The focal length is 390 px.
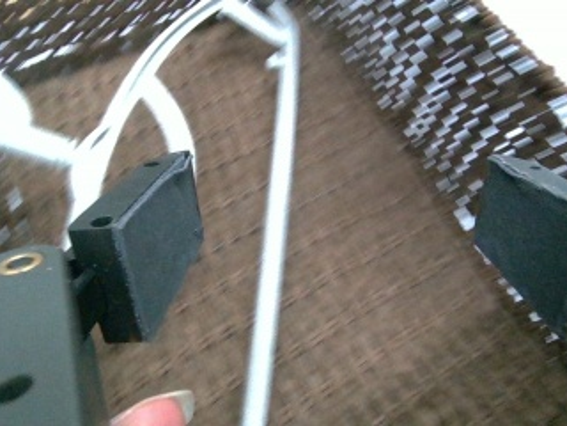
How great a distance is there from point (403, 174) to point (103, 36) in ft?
0.768

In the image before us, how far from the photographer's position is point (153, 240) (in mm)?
87

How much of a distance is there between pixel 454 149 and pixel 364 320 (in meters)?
0.118

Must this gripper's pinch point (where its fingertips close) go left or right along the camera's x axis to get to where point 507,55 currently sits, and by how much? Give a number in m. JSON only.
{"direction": "right", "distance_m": 0.092}

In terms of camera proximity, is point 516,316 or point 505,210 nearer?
point 505,210

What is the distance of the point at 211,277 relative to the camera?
0.724 ft

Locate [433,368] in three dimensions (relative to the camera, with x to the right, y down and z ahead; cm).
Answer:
(8.2, 8.5, 20.3)

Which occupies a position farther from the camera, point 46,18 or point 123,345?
point 46,18

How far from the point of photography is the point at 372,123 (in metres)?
0.269

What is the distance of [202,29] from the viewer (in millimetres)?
300

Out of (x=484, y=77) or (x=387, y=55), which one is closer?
(x=484, y=77)

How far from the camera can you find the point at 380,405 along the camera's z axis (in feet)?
0.639

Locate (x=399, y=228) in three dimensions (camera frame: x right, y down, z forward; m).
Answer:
(0.073, 0.009, 0.237)

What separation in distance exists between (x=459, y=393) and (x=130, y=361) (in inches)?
6.82

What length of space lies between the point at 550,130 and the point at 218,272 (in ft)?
0.602

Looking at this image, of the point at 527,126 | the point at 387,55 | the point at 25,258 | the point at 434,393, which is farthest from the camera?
the point at 387,55

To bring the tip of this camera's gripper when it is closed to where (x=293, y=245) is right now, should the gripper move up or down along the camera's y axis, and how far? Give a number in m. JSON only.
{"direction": "down", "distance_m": 0.024}

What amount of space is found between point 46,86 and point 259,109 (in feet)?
0.468

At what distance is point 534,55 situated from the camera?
16.1cm

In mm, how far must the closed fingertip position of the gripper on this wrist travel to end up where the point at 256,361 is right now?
126

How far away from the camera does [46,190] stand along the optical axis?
0.240 metres

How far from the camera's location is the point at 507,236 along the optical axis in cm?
9.4

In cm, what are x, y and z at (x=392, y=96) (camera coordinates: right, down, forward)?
(7.8, -8.2, 26.7)

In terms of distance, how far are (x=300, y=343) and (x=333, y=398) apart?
0.032 meters

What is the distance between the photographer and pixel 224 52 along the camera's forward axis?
11.44 inches

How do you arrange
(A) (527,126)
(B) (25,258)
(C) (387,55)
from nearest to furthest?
(B) (25,258), (A) (527,126), (C) (387,55)

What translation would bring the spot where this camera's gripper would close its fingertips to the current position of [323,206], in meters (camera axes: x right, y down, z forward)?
(0.011, 0.001, 0.134)
